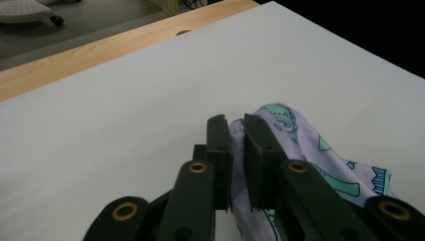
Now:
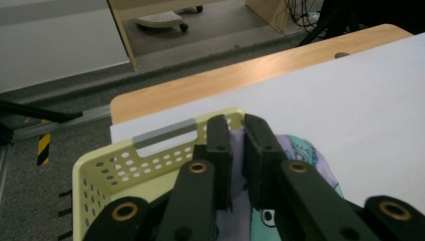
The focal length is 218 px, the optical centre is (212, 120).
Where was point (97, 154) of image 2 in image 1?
out of view
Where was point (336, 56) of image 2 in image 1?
[177, 34]
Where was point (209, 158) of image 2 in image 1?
on the gripper
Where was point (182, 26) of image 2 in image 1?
[55, 19]
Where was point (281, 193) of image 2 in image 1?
on the gripper
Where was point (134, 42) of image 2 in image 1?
out of view
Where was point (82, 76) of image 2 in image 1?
out of view
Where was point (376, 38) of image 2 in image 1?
[226, 11]
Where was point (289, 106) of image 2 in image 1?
[87, 113]
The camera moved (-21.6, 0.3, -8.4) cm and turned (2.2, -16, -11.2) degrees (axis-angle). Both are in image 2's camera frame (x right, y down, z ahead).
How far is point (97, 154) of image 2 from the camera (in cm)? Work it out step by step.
In image 1: out of view, so can't triangulate
Depth by eye ~ 24.7 cm
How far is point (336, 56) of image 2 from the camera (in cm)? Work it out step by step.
In image 1: (177, 34)
Lens distortion: small
With the camera's turn undone = (177, 34) rotated by (-2.2, 16, 11.2) degrees = (254, 44)
Parallax in x = 254 - 336 = -82 px
Pixels from centre = 254 - 212 = 42 px
Depth = (focal length * move right - pixels from centre * move ahead) / parallax = (218 * (-21.6) - 42 * (-8.4)) / (-82) = (-4708.8 - (-352.8)) / (-82) = -4356 / (-82) = 53.1 cm
